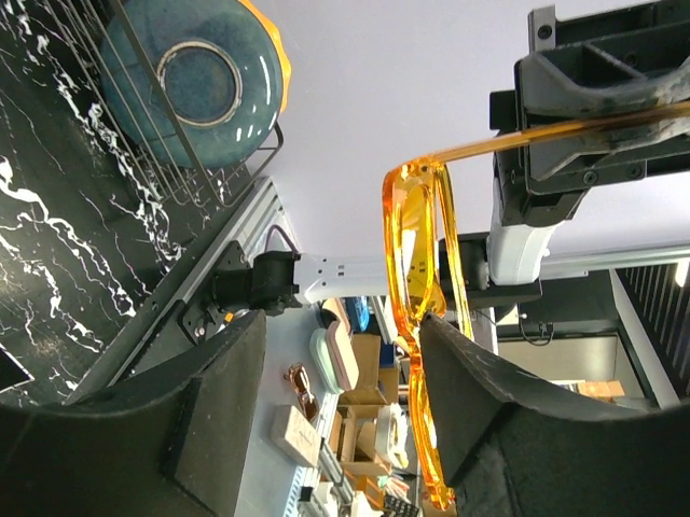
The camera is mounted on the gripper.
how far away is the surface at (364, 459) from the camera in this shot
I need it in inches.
116.4

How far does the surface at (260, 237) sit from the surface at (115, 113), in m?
0.364

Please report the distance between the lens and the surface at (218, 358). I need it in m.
0.096

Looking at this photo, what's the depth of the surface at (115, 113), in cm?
49.3

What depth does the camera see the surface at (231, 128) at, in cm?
52.5

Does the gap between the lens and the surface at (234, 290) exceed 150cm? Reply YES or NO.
NO

